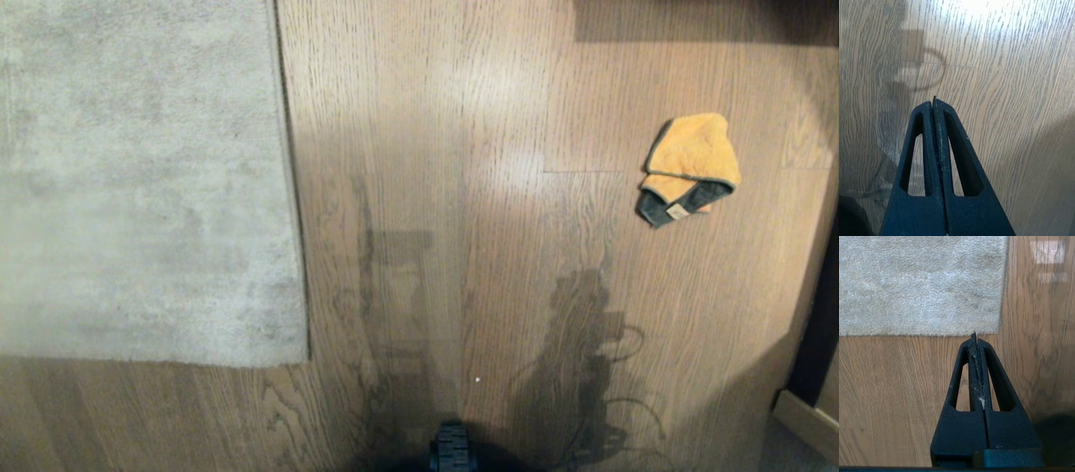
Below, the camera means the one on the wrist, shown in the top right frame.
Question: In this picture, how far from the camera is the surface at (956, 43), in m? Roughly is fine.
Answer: 0.44 m.

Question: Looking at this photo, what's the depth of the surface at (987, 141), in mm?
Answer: 520 mm.

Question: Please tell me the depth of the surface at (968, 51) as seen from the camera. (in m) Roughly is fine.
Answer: 0.45 m.

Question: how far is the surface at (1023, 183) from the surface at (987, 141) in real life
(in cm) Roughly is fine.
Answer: 13 cm.

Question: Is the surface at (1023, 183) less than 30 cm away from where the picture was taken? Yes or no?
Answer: No.

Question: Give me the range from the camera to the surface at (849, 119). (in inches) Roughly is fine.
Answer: 19 in.

